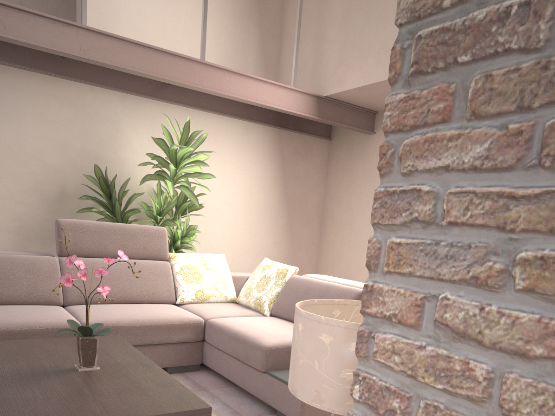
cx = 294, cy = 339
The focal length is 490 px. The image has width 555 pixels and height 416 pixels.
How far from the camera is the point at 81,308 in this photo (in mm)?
3206

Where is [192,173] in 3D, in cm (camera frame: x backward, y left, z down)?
(-390, 81, -132)

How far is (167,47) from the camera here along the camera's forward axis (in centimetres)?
442

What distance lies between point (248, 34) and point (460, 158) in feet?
16.4

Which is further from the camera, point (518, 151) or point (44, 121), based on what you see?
point (44, 121)

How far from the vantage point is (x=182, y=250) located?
445 cm

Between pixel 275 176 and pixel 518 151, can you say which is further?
pixel 275 176

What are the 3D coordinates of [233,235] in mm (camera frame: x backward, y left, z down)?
(-5111, 633, -1081)

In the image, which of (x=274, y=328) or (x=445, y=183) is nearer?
(x=445, y=183)

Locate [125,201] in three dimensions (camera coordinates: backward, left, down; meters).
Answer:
(-4.43, 1.52, -1.24)

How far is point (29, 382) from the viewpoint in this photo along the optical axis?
1.90 metres

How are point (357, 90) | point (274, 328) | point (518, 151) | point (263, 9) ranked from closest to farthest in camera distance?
point (518, 151)
point (274, 328)
point (357, 90)
point (263, 9)

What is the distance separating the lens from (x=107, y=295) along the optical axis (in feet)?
11.3

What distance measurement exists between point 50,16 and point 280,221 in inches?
108

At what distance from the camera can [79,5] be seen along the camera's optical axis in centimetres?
400

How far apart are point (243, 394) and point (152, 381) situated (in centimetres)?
104

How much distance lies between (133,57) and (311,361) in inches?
135

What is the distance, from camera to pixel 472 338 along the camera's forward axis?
69 cm

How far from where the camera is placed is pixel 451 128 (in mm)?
704

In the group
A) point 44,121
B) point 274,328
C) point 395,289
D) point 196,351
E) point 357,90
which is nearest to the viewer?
point 395,289

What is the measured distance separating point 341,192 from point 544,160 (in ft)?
16.5

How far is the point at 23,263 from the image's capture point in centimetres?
319

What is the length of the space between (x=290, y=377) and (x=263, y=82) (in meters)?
3.75
